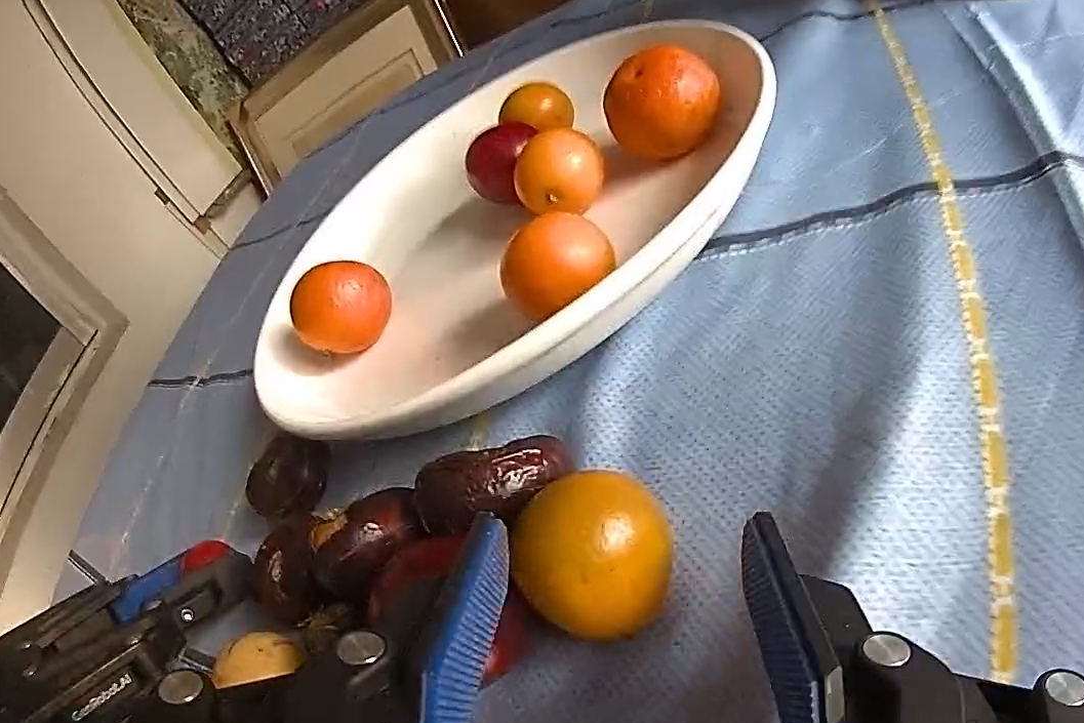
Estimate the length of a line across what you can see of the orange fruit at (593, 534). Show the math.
True size ~ 3.8 cm
Edge pixels: (590, 641), (595, 469)
Size in pixels = sqrt((595 - 590)**2 + (641 - 469)**2) = 172 px
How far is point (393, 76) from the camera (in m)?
1.099
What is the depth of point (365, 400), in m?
0.230
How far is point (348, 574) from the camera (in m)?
0.148
